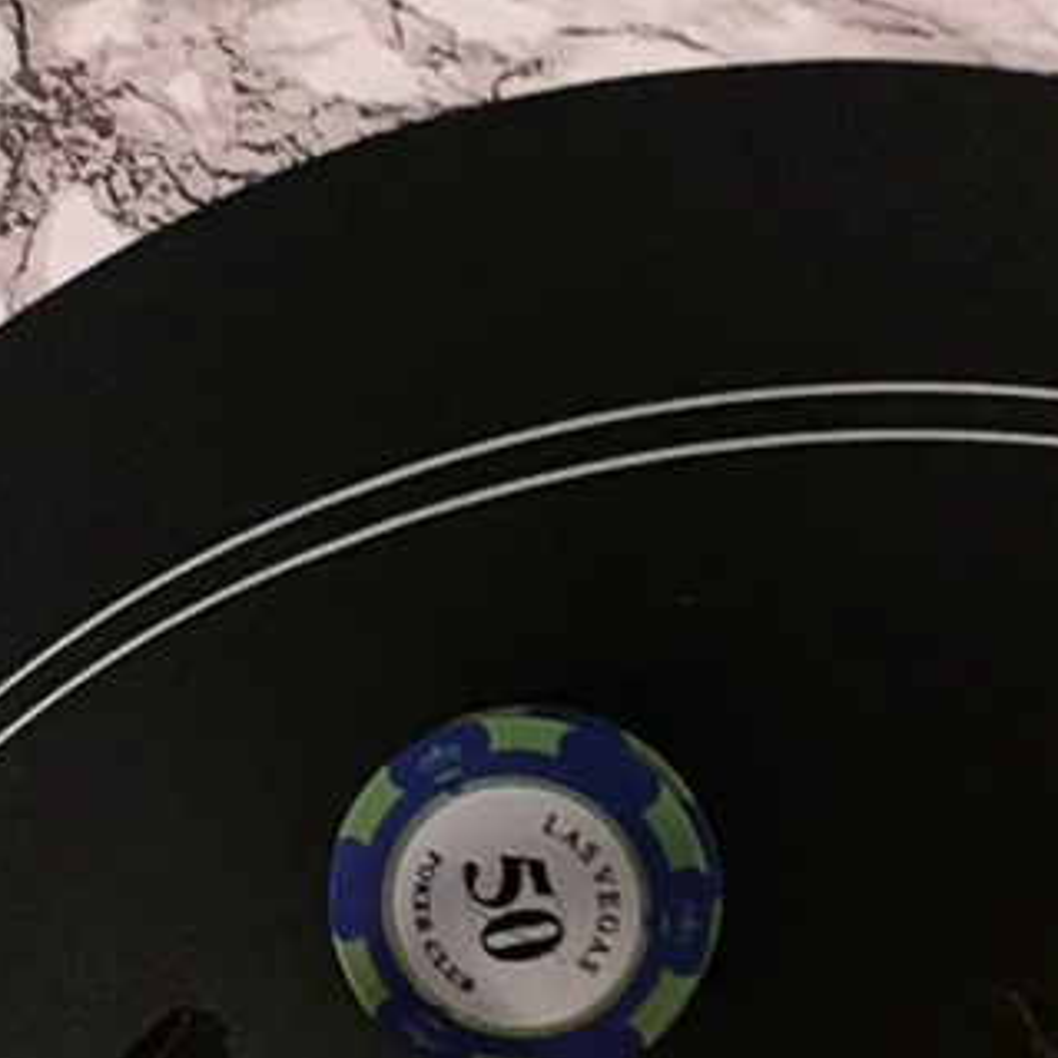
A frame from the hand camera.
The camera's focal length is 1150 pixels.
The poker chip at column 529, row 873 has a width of 4 cm.
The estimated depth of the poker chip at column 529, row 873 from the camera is 11 cm.
